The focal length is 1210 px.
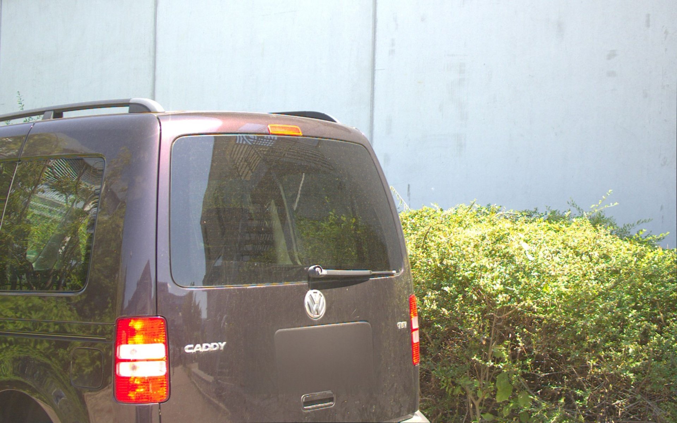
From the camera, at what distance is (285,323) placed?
4.62 meters

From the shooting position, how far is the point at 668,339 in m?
5.57

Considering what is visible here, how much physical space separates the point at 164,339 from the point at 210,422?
34 centimetres

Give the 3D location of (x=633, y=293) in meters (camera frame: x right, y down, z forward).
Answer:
(1.37, 0.40, 5.56)

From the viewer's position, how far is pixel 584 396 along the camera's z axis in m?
5.76

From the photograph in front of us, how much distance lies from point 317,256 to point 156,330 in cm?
77

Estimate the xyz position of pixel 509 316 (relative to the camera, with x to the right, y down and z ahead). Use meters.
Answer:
(0.83, 0.52, 5.79)

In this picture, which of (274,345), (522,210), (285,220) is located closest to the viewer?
(274,345)

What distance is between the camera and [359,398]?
4650 millimetres

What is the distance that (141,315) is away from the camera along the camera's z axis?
4.21m

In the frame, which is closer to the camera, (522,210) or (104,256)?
(104,256)

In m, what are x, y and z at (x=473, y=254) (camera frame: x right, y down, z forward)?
(0.70, 0.24, 6.17)

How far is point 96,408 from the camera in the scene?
13.8 ft

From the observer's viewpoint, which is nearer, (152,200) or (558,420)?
(152,200)

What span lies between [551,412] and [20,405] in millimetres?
2391

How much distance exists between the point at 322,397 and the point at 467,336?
146 cm

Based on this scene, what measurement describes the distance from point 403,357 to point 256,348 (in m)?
0.81

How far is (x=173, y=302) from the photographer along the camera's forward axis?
4265 millimetres

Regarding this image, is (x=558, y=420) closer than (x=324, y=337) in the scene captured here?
No

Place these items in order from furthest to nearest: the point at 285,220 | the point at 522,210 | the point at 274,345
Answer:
the point at 522,210 > the point at 285,220 > the point at 274,345

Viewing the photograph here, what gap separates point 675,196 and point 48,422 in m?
4.72

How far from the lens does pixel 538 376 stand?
21.8 ft

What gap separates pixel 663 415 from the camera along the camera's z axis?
5.38 m
